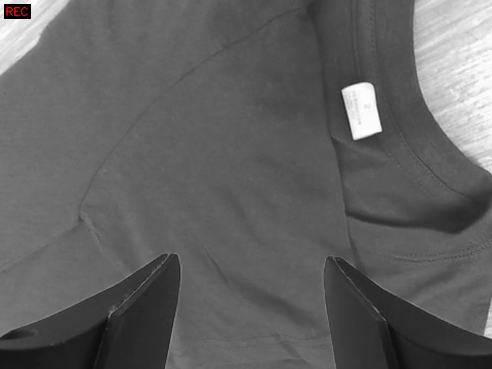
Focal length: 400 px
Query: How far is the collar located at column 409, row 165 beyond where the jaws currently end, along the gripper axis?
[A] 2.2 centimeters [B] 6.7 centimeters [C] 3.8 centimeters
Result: B
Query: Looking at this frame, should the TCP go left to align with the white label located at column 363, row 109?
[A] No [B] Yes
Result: A
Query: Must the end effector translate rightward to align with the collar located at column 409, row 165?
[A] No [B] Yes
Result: B
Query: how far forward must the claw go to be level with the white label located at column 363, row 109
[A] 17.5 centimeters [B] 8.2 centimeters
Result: B
